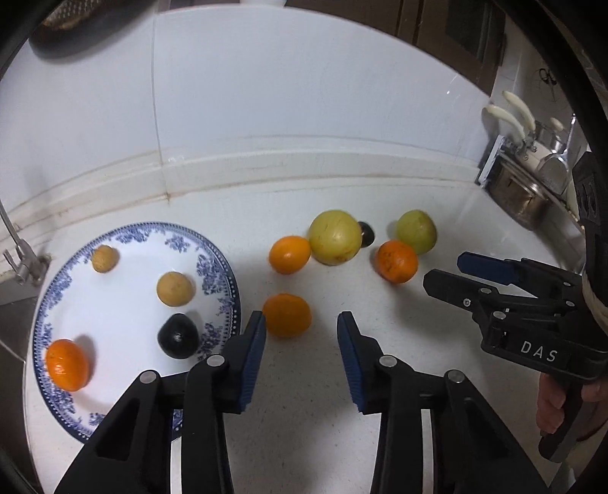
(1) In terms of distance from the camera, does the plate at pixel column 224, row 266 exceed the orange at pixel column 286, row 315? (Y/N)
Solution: Y.
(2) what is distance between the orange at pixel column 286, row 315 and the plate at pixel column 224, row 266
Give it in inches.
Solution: ~2.8 in.
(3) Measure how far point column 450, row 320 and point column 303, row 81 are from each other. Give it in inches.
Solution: ~12.6 in.
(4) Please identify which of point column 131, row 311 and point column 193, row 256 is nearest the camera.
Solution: Point column 131, row 311.
